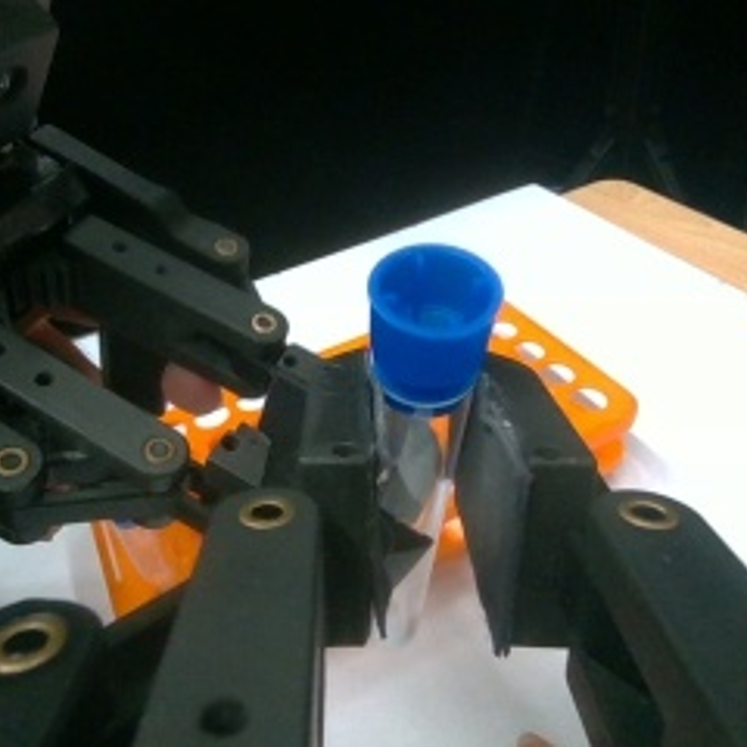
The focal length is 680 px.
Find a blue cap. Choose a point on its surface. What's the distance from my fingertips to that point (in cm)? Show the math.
Where the fingertips would meet: at (404, 412), depth ≈ 11.2 cm
Blue cap: at (437, 287), depth ≈ 7.5 cm
Forward = object depth − fingertip depth = 7.5 − 11.2 = -3.7 cm
Right of the fingertips ≈ 0.1 cm
Down from the fingertips ≈ -1.6 cm
Distance = √(forward² + right² + down²) = √((-3.7)² + 0.1² + (-1.6)²) = 4.0 cm
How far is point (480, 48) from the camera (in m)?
1.281
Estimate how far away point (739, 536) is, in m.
0.306
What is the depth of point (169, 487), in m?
0.121
